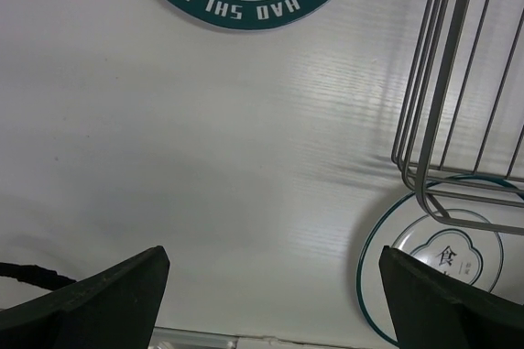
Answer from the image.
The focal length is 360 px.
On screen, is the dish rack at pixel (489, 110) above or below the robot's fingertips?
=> above
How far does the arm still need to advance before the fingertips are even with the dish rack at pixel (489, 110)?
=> 6.7 inches
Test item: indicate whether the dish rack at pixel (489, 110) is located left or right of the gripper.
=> right
